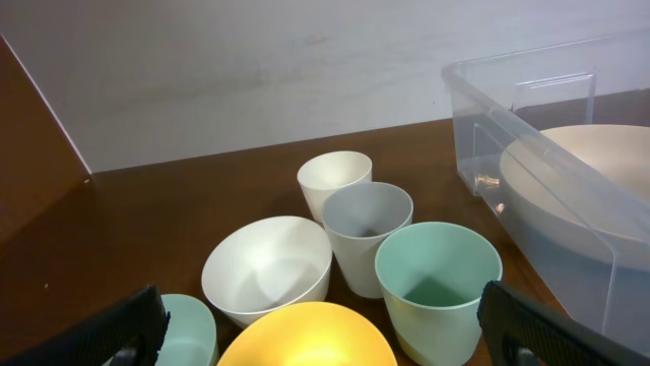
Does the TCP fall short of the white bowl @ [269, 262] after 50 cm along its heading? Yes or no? no
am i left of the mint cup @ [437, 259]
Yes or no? yes
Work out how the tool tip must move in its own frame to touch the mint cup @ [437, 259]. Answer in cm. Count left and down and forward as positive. -8.6, 9.2, 13.2
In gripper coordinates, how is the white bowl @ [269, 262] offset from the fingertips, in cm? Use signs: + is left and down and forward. 6.1, 16.1, 21.2
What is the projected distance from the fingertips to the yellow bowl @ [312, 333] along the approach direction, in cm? 10.0
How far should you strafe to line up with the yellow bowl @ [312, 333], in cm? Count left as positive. 1.0
